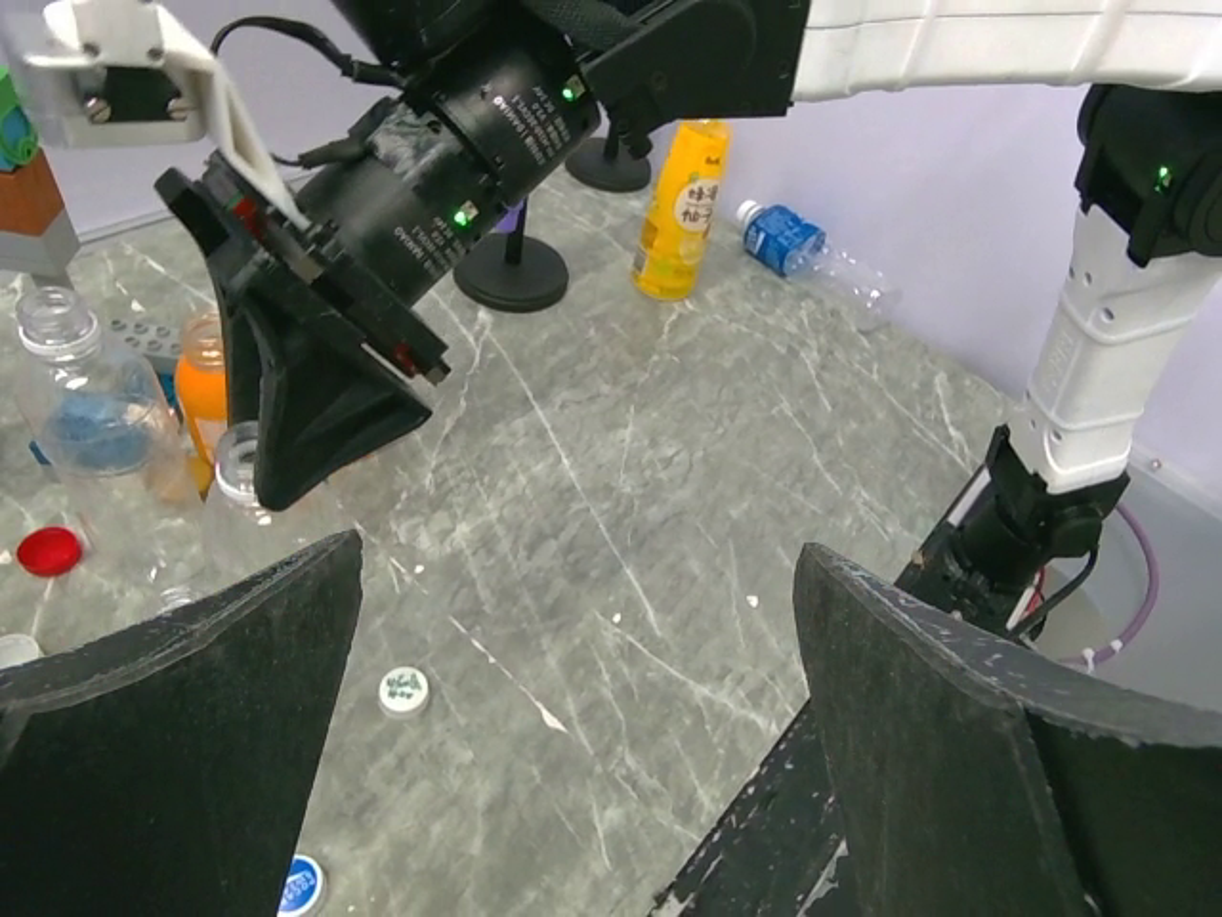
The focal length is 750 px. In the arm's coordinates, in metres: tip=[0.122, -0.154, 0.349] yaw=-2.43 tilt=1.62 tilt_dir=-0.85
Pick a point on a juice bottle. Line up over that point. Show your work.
Juice bottle: pixel (201, 363)
Going straight down, the gripper lands at: (466, 912)
Error right in the picture ≈ -0.215 m
Error up in the picture ≈ 0.280 m
Picture right, in the arm's axes = (cos(yaw), sin(yaw)) = (cos(-2.43), sin(-2.43)) = (-0.757, -0.653)
Picture up, in the arm's axes = (-sin(yaw), cos(yaw)) = (0.653, -0.757)
Move = error right × picture right + error up × picture up = -0.215 × (-0.757, -0.653) + 0.280 × (0.653, -0.757) = (0.346, -0.072) m
Target = tip + move = (0.122, -0.154) + (0.346, -0.072) = (0.468, -0.226) m
Length of the move = √(0.346² + (-0.072)²) = 0.353 m
Already lined up (within 0.02 m)? 0.353 ≥ 0.02, so no
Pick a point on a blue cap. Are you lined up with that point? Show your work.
Blue cap: pixel (302, 887)
Going straight down, the gripper lands at: (466, 912)
Error right in the picture ≈ -0.085 m
Error up in the picture ≈ 0.006 m
Picture right, in the arm's axes = (cos(yaw), sin(yaw)) = (cos(-2.43), sin(-2.43)) = (-0.757, -0.653)
Picture up, in the arm's axes = (-sin(yaw), cos(yaw)) = (0.653, -0.757)
Move = error right × picture right + error up × picture up = -0.085 × (-0.757, -0.653) + 0.006 × (0.653, -0.757) = (0.068, 0.051) m
Target = tip + move = (0.122, -0.154) + (0.068, 0.051) = (0.190, -0.103) m
Length of the move = √(0.068² + 0.051²) = 0.085 m
Lined up (within 0.02 m)? 0.085 ≥ 0.02, so no
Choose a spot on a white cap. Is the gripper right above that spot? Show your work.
White cap: pixel (405, 686)
Going straight down, the gripper lands at: (466, 912)
Error right in the picture ≈ -0.053 m
Error up in the picture ≈ 0.119 m
Picture right, in the arm's axes = (cos(yaw), sin(yaw)) = (cos(-2.43), sin(-2.43)) = (-0.757, -0.653)
Picture up, in the arm's axes = (-sin(yaw), cos(yaw)) = (0.653, -0.757)
Move = error right × picture right + error up × picture up = -0.053 × (-0.757, -0.653) + 0.119 × (0.653, -0.757) = (0.118, -0.055) m
Target = tip + move = (0.122, -0.154) + (0.118, -0.055) = (0.240, -0.209) m
Length of the move = √(0.118² + (-0.055)²) = 0.130 m
Lined up (within 0.02 m)? 0.130 ≥ 0.02, so no
